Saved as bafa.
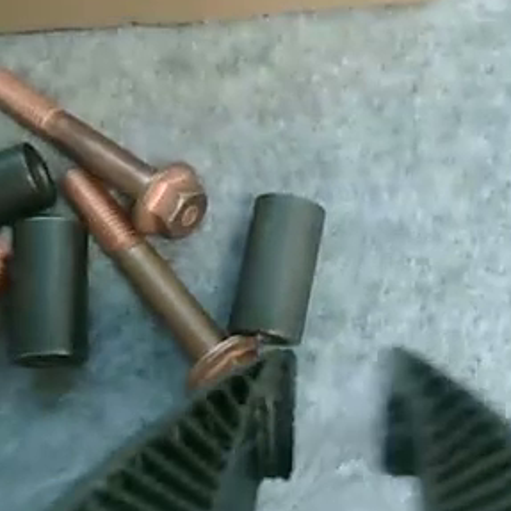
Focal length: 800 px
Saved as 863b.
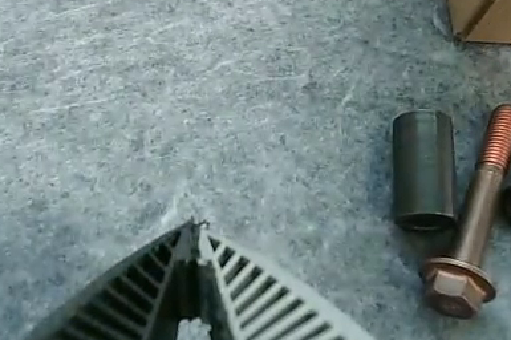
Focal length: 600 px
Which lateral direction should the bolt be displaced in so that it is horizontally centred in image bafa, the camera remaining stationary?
right
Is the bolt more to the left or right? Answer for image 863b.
right
